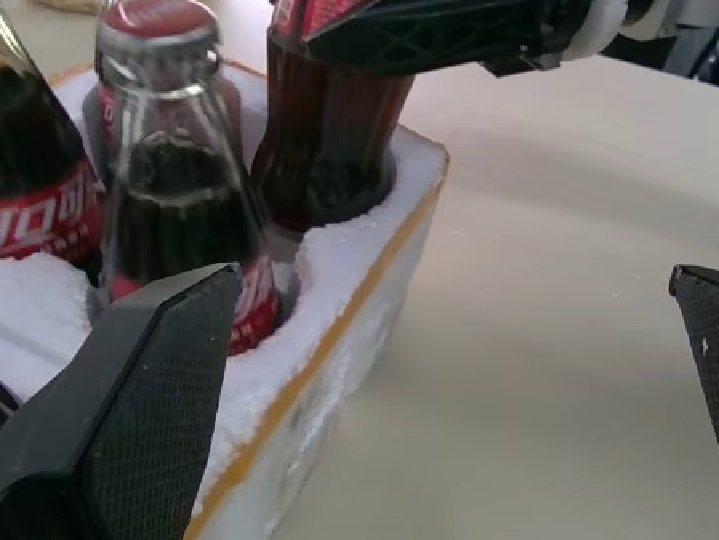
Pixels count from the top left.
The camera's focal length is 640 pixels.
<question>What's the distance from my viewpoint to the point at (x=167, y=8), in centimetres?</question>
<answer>15.4</answer>
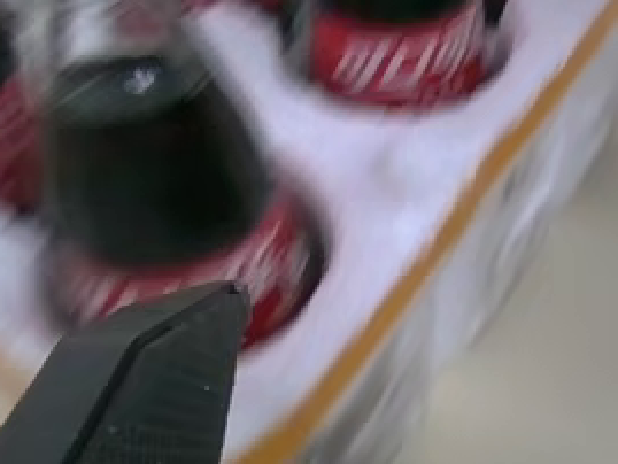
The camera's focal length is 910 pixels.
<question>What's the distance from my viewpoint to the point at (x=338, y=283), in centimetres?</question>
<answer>20.2</answer>
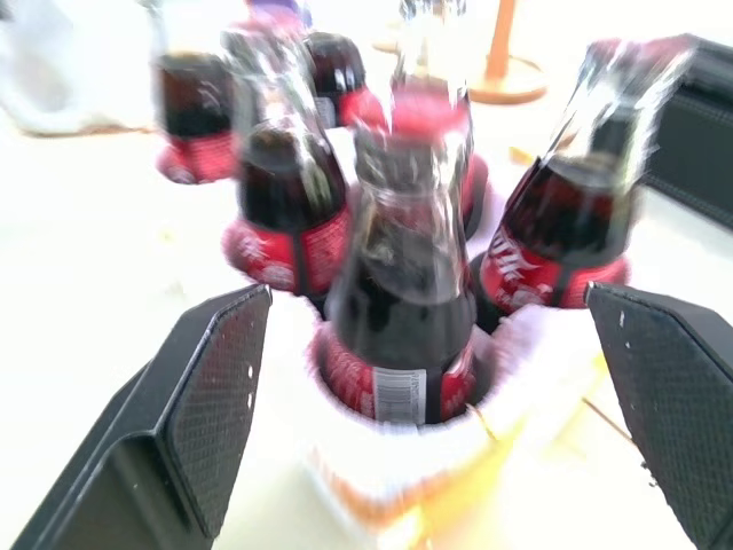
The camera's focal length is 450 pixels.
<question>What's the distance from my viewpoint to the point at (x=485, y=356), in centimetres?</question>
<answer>17.2</answer>
